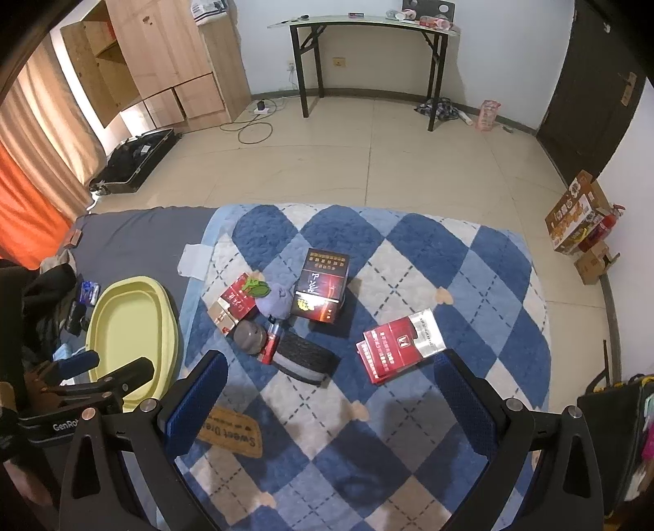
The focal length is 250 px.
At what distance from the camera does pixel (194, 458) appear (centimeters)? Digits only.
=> 29.4
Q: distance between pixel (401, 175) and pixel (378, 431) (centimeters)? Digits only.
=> 106.5
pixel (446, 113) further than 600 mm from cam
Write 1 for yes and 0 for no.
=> 1
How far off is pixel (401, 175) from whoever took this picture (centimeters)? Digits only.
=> 108.0
